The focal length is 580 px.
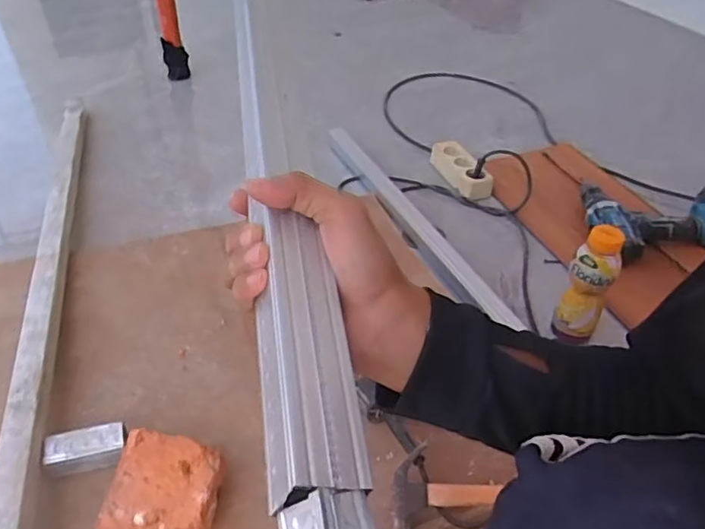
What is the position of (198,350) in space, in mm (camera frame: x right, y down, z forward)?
(-212, 119, 786)

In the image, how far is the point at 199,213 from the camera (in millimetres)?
1035

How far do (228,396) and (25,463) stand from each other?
0.243m

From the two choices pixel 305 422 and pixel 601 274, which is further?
pixel 601 274

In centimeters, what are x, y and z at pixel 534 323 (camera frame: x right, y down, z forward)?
(26.7, 8.7, 85.4)

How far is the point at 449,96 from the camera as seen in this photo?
1.414 m

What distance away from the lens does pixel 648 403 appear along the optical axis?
1.118 feet

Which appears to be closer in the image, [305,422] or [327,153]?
[305,422]

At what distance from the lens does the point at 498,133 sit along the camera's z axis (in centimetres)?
129.3

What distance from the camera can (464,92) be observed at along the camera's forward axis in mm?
1440

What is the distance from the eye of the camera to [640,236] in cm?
93.0

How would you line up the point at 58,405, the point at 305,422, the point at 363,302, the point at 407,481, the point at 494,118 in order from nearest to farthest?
the point at 305,422 < the point at 363,302 < the point at 407,481 < the point at 58,405 < the point at 494,118

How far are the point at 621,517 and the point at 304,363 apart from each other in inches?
5.39

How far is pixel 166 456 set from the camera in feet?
1.985

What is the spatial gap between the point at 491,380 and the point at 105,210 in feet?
3.061

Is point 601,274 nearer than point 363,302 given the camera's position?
No

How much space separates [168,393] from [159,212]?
1.395 ft

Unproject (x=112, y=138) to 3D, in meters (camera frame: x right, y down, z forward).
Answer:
(-0.535, -0.279, 1.285)

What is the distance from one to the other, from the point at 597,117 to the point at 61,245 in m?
1.215

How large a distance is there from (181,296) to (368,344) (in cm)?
63.0

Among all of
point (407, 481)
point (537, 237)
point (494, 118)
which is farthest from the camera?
point (494, 118)

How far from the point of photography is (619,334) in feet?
2.811

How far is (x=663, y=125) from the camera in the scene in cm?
142.3
